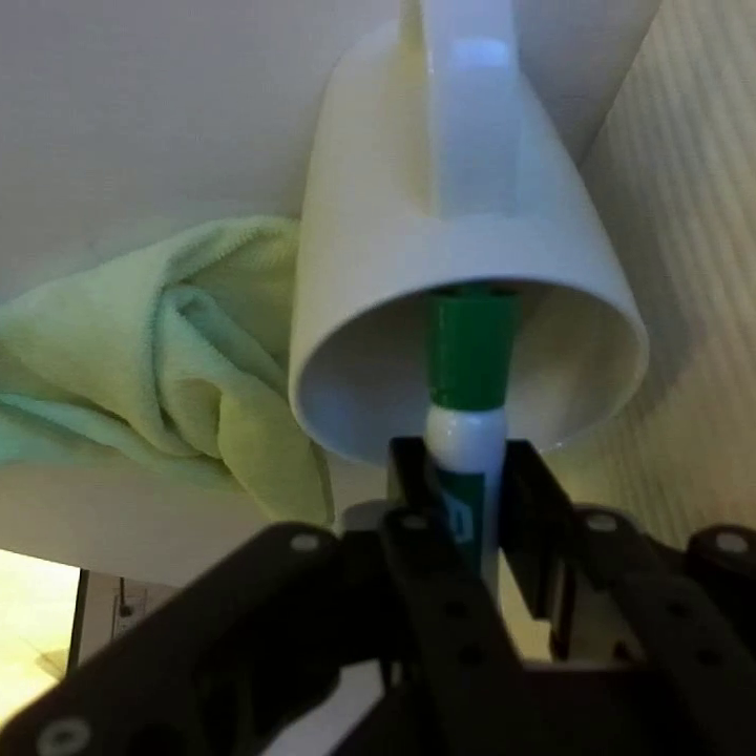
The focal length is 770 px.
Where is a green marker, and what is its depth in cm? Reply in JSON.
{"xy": [473, 316], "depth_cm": 14.9}
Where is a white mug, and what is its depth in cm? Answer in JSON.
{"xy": [444, 203], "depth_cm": 15.8}
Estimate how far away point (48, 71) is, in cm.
22.7
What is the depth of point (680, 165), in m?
0.189
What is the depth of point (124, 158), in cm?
25.7
